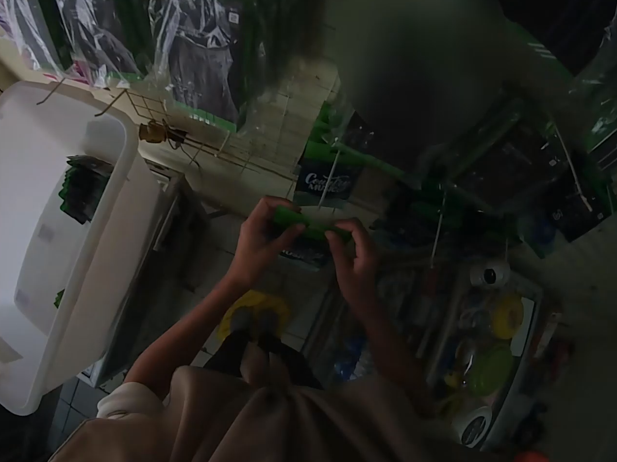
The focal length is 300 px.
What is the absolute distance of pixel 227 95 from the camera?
0.265m

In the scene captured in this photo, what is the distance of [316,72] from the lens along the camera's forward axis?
0.413 metres

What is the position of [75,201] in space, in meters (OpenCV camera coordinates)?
(-0.682, -0.073, 0.681)

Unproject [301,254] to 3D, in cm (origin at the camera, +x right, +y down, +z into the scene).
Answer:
(-1.0, 3.4, 43.4)

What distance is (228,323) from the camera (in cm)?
123.3

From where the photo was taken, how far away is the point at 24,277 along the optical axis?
64.4cm

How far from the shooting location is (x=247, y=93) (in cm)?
26.5

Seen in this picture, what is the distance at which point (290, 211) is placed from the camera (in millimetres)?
351

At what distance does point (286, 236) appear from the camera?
35.9cm

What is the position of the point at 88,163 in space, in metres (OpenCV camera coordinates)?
(-0.667, -0.196, 0.713)

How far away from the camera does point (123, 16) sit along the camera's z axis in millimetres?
209

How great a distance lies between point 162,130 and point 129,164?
372 mm

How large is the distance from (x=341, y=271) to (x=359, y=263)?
0.081ft

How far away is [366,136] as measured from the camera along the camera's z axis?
316mm

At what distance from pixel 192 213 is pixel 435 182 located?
98.6cm
